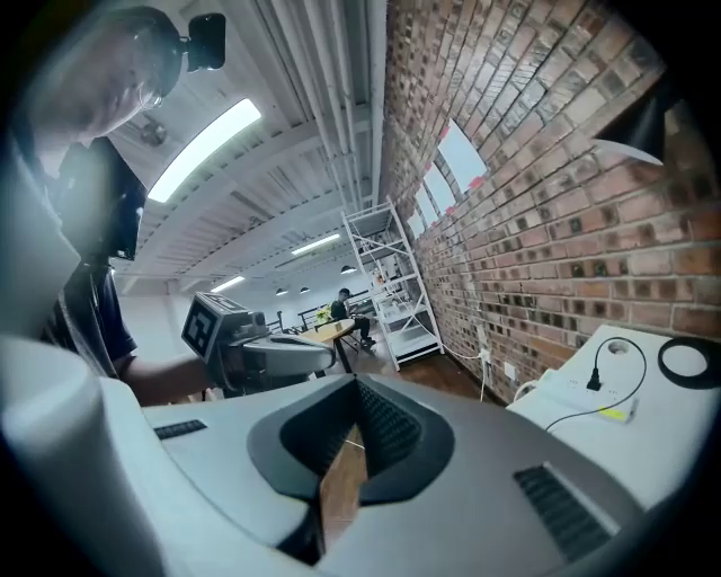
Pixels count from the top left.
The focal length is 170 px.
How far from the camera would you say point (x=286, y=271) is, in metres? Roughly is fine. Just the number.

4.1

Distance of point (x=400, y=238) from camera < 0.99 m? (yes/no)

no

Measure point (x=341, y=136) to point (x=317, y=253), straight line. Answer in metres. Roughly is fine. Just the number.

2.9

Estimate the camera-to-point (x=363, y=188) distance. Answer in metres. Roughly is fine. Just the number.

2.8

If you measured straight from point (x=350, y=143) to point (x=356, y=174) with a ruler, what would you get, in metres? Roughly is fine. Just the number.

0.6

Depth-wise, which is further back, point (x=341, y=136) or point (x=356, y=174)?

point (x=356, y=174)

